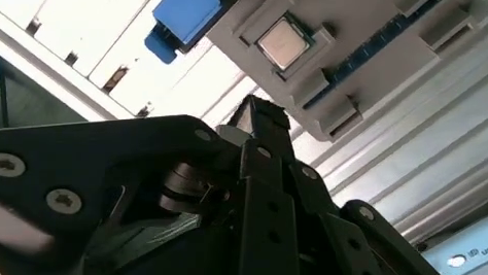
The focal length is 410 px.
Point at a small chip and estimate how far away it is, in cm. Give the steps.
Position in the image: (283, 43)
Edges: (268, 58), (298, 29)
Size in pixels = sqrt((298 - 268)^2 + (58 - 29)^2) = 42 px
Actual size ≈ 3.3 cm
Distance = focal length * actual size / size in pixels = 410 * 3.3 / 42 = 32.2 cm
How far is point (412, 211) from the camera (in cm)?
44.3
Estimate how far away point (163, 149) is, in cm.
10.1
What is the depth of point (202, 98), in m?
0.384
